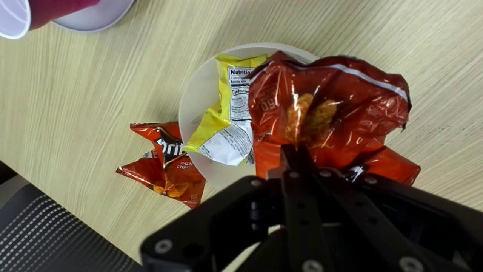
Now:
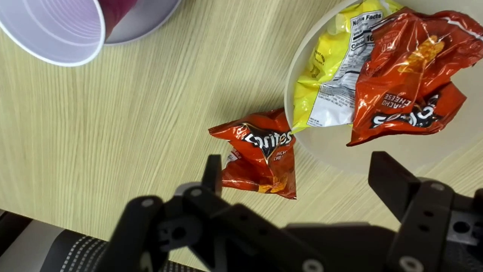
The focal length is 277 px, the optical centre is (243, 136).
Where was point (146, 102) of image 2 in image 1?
[99, 87]
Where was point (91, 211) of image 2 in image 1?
[46, 170]
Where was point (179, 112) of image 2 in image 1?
[124, 104]
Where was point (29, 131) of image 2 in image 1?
[9, 84]
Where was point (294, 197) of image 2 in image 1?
hidden
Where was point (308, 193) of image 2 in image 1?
hidden
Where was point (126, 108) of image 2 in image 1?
[84, 88]
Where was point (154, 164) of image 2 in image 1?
[100, 143]
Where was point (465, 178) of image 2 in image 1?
hidden
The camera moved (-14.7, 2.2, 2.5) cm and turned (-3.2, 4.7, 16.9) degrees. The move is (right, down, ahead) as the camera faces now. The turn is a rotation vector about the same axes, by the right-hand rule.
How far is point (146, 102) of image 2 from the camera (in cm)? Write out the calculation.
In image 1: (99, 87)
Lens distortion: small
Corrected for the turn = (99, 87) rotated by (3.2, -4.7, -16.9) degrees = (57, 118)
Disparity in x = 57 - 146 = -89 px
Pixels from centre = 57 - 243 = -186 px
Depth = (focal length · move right - pixels from centre · move ahead) / disparity = (277 · (-14.7) - (-186) · 2.5) / (-89) = (-4071.9 - (-465)) / (-89) = -3606.9 / (-89) = 40.5 cm
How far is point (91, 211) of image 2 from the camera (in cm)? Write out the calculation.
In image 1: (46, 170)
Lens distortion: small
Corrected for the turn = (46, 170) rotated by (3.2, -4.7, -16.9) degrees = (30, 218)
Disparity in x = 30 - 91 = -61 px
Pixels from centre = 30 - 243 = -213 px
Depth = (focal length · move right - pixels from centre · move ahead) / disparity = (277 · (-14.7) - (-213) · 2.5) / (-61) = (-4071.9 - (-532.5)) / (-61) = -3539.4 / (-61) = 58.0 cm
